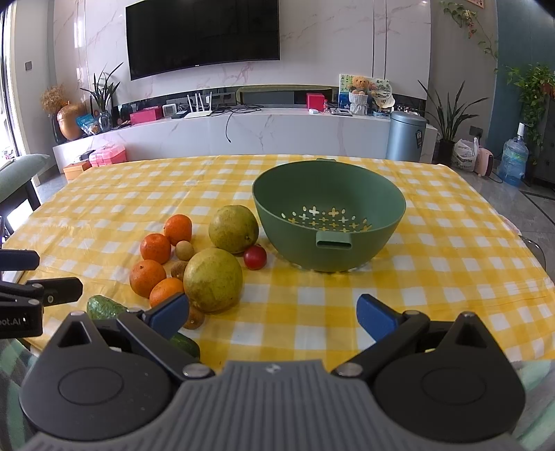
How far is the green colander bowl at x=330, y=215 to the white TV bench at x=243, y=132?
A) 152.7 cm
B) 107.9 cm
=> A
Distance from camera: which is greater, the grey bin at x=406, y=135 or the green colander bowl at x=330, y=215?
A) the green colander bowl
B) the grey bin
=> B
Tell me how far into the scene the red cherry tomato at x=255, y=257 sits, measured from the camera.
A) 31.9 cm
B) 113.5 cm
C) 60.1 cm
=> A
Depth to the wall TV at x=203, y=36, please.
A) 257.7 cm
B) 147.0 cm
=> B
